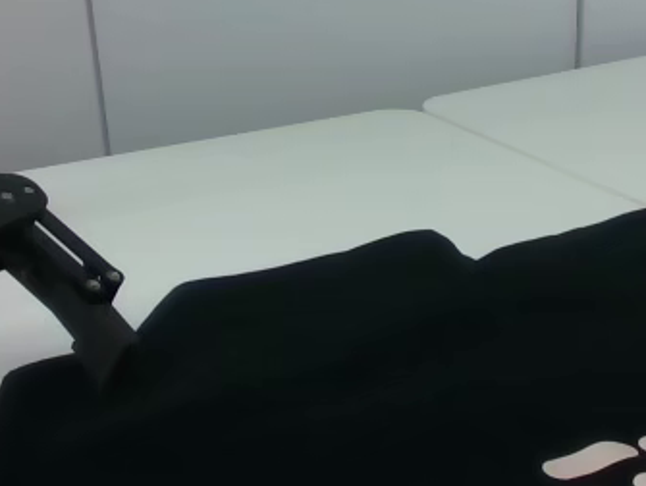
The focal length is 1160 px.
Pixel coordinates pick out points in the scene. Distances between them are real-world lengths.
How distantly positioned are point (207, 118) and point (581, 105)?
28.5cm

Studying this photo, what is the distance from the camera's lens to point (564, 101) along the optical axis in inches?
33.49

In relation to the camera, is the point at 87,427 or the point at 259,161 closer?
the point at 87,427

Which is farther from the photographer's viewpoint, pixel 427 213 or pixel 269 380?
pixel 427 213

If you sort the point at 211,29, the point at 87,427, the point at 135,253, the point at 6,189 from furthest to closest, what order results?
1. the point at 211,29
2. the point at 135,253
3. the point at 87,427
4. the point at 6,189

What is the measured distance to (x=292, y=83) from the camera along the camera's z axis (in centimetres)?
91.4

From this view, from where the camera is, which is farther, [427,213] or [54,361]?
[427,213]

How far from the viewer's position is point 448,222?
0.64 meters

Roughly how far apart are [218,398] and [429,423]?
3.28 inches

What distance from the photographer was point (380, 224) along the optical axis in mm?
640

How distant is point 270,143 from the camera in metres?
0.79

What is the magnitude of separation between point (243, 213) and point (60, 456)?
265mm

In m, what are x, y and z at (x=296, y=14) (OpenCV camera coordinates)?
(-0.021, -0.176, 0.895)

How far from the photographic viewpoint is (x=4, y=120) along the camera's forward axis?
0.86 meters

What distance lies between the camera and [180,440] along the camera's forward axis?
433mm

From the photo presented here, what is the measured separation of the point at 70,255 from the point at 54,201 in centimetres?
32.8

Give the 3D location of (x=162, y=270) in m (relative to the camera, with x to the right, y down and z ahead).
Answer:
(-0.081, 0.014, 0.598)

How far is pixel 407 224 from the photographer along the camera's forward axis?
25.10 inches

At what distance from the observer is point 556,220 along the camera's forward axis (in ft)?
2.07

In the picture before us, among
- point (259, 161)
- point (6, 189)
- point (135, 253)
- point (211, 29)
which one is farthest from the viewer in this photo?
point (211, 29)

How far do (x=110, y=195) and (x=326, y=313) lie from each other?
24.0 centimetres

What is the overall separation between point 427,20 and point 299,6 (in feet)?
0.35

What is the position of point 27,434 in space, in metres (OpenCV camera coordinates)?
(-0.109, 0.071, 0.440)
